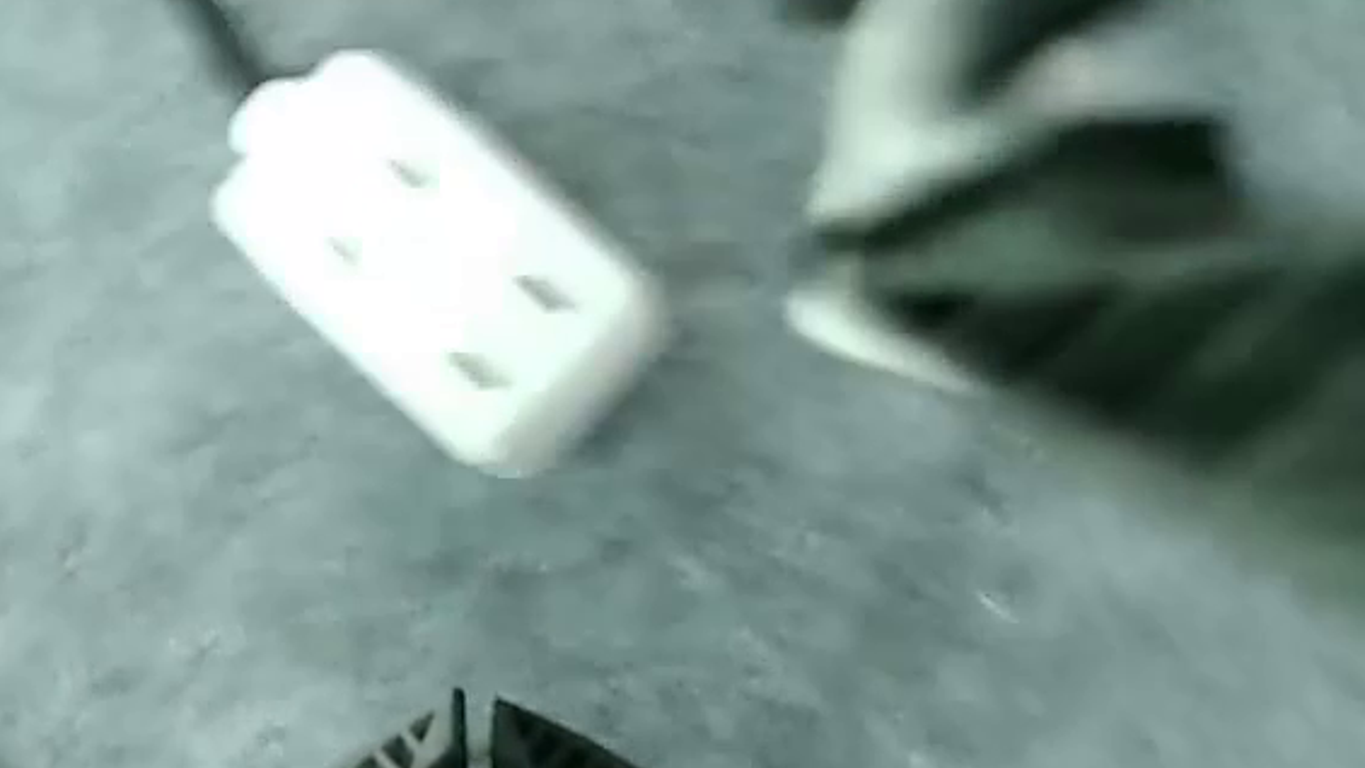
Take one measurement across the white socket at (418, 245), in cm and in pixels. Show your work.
Actual span ≈ 5.1 cm
Edge pixels: (251, 93), (602, 413)
Span in the image = √((602 − 251)² + (413 − 93)²) = 475 px
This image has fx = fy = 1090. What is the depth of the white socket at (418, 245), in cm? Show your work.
Distance from the camera = focal length × actual span ÷ span in the image = 1090 × 5.1 ÷ 475 = 11.7 cm
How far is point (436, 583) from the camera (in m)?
0.13
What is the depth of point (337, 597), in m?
0.13
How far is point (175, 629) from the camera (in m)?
0.14
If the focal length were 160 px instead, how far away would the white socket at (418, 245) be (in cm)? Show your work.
Distance from the camera = focal length × actual span ÷ span in the image = 160 × 5.1 ÷ 475 = 1.7 cm
